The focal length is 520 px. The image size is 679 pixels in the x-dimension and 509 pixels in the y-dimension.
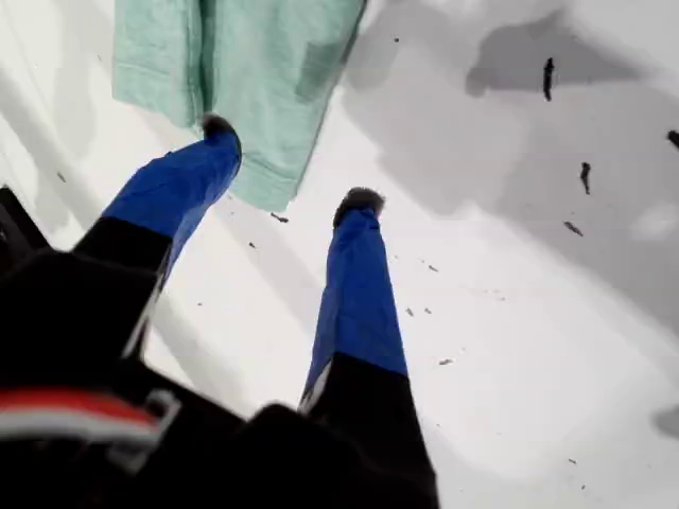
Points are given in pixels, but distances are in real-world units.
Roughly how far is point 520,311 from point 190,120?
0.662 ft

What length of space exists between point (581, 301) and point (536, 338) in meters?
0.028

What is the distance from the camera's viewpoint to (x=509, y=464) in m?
0.253

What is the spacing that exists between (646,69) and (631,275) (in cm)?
6.6

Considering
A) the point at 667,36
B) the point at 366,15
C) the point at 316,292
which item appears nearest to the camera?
the point at 667,36

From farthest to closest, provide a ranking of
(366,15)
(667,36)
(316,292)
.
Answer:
(316,292), (366,15), (667,36)

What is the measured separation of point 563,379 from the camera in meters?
0.211

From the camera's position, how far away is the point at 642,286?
0.573ft

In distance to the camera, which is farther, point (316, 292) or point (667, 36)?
point (316, 292)

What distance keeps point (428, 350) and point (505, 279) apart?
0.064 meters

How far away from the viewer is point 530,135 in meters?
0.176

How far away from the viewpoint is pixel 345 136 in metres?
0.228

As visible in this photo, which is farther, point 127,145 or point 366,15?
point 127,145

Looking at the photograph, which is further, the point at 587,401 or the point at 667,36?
the point at 587,401

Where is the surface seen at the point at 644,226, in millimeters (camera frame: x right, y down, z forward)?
(97, -9, 165)

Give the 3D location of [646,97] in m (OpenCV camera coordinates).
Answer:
(0.088, -0.045, 0.150)

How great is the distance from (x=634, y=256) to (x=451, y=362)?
101mm

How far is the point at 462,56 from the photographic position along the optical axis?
179 millimetres

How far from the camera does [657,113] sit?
0.491ft

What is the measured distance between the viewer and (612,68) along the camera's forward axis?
0.152 metres

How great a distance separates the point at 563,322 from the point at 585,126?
76mm

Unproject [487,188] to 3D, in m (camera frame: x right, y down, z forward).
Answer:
(0.056, -0.025, 0.195)

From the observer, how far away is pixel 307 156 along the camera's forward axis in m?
0.248
